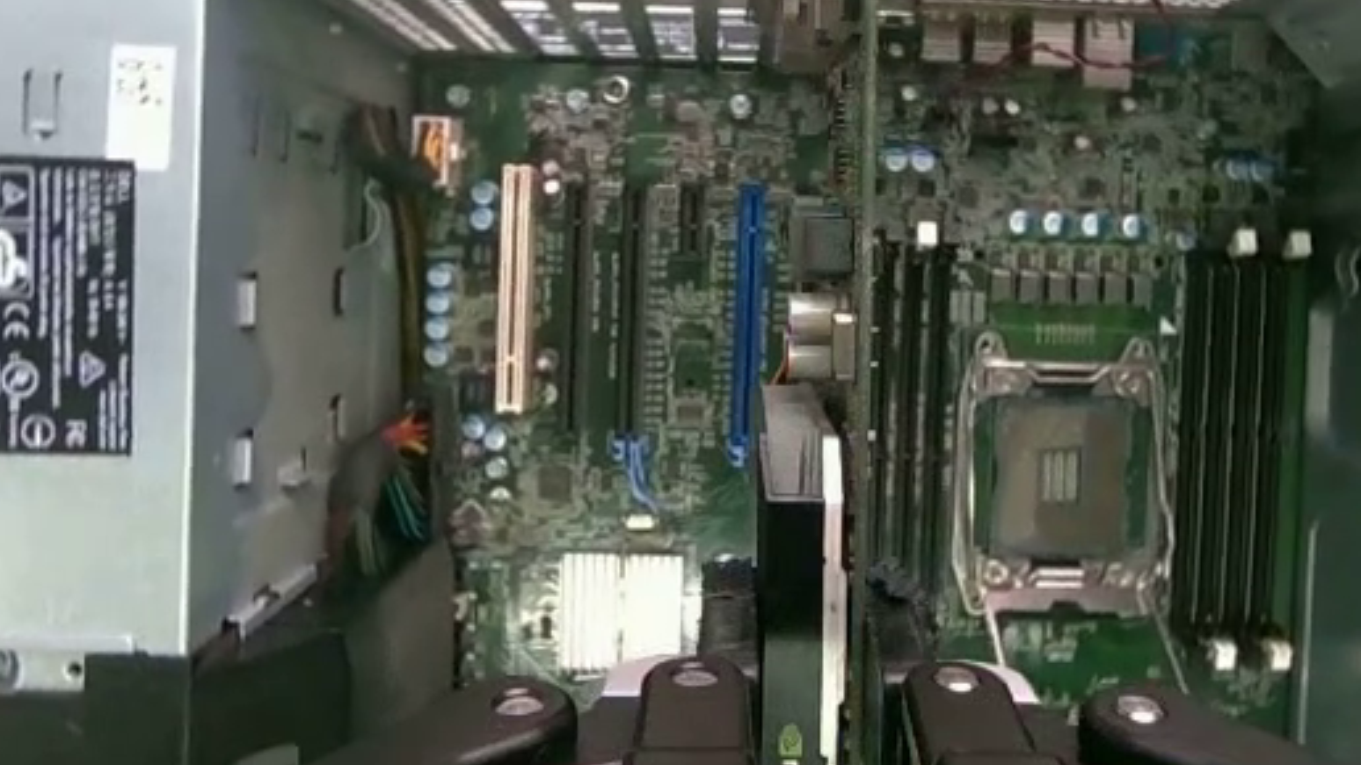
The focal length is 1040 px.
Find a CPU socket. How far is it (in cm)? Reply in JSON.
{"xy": [1061, 505], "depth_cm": 37.8}
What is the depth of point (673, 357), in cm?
37.4
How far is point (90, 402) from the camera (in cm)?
22.3
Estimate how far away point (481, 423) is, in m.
0.366
